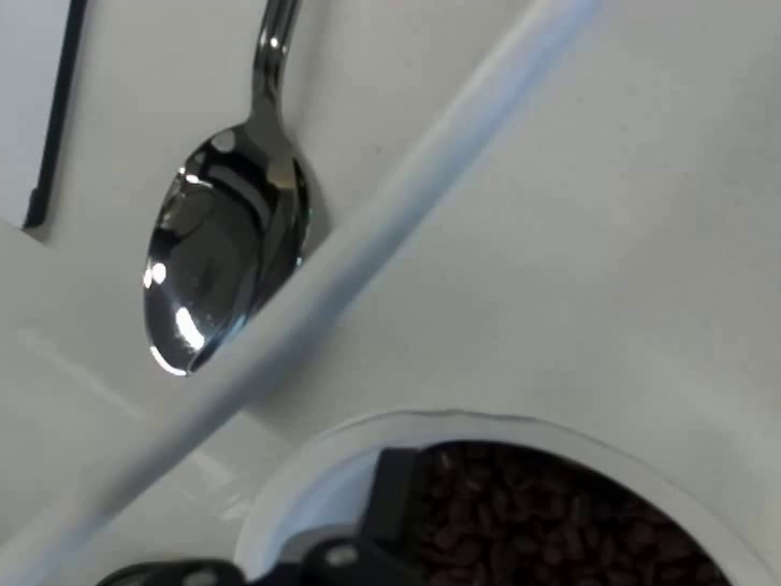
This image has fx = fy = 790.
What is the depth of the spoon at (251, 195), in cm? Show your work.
Real span ≈ 4.1 cm
Edges: (186, 160), (313, 229)
Span in pixels = √((313 − 186)² + (229 − 160)²) = 145 px
Depth = focal length × real span ÷ span in pixels = 790 × 4.1 ÷ 145 = 22.3 cm
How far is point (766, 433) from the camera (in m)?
0.20
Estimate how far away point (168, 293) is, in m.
0.23
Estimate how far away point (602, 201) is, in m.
0.20
